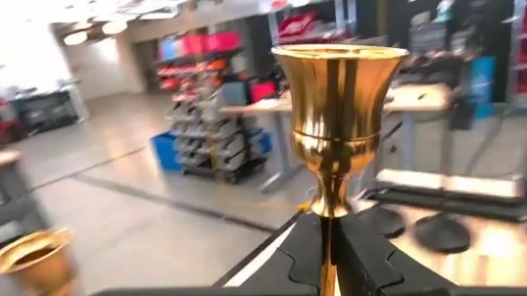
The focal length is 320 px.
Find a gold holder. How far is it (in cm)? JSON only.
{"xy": [33, 260], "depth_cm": 15.8}
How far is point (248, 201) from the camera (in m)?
2.67
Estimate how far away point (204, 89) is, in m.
2.63
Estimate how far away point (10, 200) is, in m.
1.91
